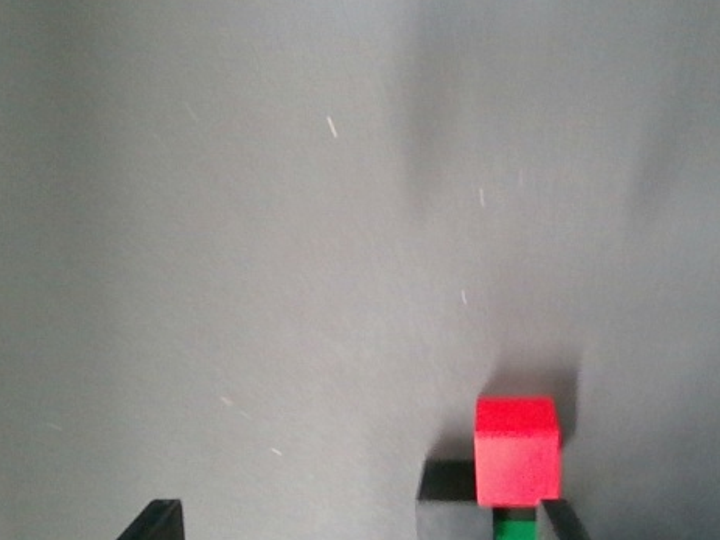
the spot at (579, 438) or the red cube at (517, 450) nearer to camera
The red cube at (517, 450)
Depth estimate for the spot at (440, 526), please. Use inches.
9.7 in
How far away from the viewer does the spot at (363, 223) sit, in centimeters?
26.4 cm
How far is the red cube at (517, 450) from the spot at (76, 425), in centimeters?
23.2 cm
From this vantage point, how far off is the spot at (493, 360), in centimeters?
26.7 cm
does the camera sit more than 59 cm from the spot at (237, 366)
Nope
